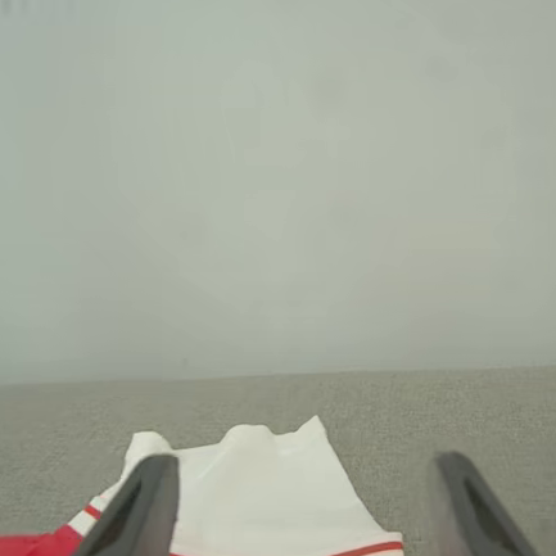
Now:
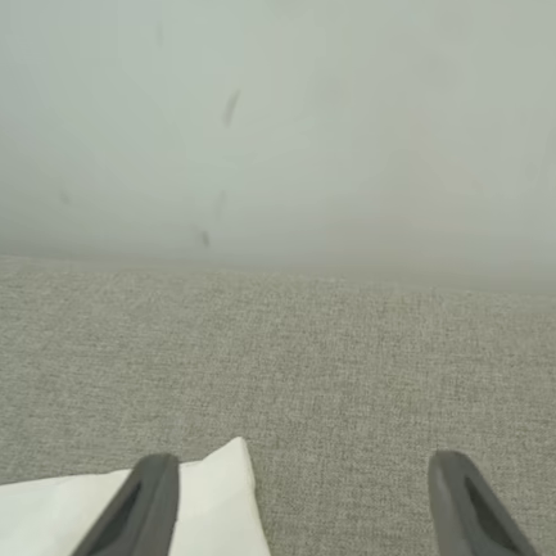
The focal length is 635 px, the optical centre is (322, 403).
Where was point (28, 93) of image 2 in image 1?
[158, 279]
